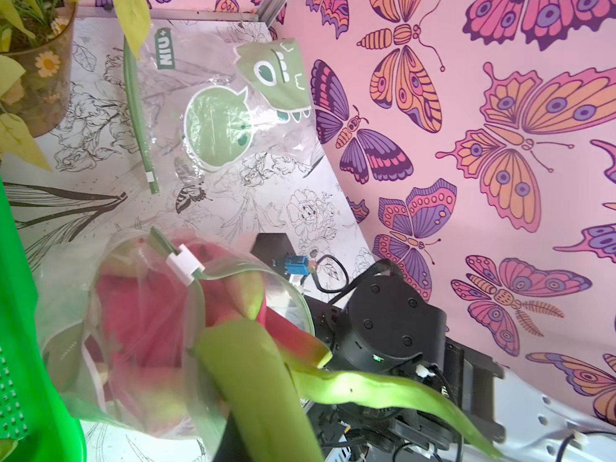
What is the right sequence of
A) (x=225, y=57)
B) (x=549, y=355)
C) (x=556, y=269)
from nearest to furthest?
(x=225, y=57), (x=556, y=269), (x=549, y=355)

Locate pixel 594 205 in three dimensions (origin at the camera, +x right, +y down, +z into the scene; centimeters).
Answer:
(41.6, -3.8, 48.1)

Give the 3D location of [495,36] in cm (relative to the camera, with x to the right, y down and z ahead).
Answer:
(28.5, -28.2, 46.9)

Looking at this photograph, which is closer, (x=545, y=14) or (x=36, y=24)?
(x=36, y=24)

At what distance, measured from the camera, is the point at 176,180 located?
44.1 cm

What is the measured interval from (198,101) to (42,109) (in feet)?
0.616

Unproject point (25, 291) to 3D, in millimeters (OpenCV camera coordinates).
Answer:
(-262, 53, 230)

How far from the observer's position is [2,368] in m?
0.268

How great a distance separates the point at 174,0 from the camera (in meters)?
0.503

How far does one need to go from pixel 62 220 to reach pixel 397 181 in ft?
2.029

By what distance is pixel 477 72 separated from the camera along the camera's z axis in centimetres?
50.0

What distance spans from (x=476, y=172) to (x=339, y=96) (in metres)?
0.319

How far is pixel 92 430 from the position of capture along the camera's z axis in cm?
31.4

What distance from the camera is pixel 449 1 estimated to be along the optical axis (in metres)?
0.485

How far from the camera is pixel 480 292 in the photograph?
640mm

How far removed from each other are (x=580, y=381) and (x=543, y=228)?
28.0cm

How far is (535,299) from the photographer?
0.583 metres

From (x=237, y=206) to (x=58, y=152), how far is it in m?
0.274

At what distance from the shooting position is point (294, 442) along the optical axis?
65 mm

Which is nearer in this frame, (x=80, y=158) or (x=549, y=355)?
(x=80, y=158)

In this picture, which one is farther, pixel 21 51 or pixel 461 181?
pixel 461 181

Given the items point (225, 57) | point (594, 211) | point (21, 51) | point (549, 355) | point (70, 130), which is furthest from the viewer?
point (549, 355)

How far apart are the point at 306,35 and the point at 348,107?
192 mm
